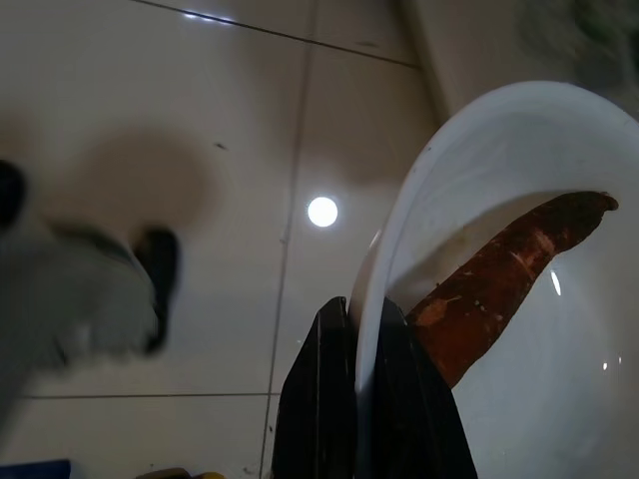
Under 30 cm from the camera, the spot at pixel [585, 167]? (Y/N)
Y
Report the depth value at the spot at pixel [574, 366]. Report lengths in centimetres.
15.8
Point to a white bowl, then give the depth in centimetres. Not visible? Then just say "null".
[519, 150], 13.2 cm
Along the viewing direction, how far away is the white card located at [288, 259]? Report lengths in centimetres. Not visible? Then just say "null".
null
